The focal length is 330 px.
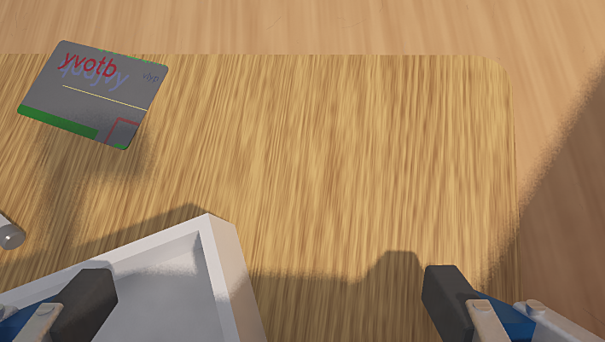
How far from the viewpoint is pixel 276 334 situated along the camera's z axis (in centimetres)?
13.4

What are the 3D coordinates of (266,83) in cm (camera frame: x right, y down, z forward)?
(-1.9, -4.6, 17.2)

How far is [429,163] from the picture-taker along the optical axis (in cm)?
14.6

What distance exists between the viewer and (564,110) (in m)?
0.147

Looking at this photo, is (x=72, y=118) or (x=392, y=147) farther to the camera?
(x=72, y=118)

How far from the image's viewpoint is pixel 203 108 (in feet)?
0.568

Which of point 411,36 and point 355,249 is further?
point 411,36

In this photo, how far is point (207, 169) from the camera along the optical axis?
162 millimetres

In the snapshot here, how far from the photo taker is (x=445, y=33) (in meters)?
0.167

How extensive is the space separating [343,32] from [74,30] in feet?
0.575

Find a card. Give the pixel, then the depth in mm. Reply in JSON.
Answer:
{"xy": [94, 93], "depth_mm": 187}

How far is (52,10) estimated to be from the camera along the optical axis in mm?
220

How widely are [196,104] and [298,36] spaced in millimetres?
66

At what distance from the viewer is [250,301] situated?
0.434 ft

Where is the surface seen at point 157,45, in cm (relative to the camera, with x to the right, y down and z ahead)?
(-8.7, -7.5, 19.5)

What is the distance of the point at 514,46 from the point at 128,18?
8.60 inches

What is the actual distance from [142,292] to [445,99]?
16.2 centimetres
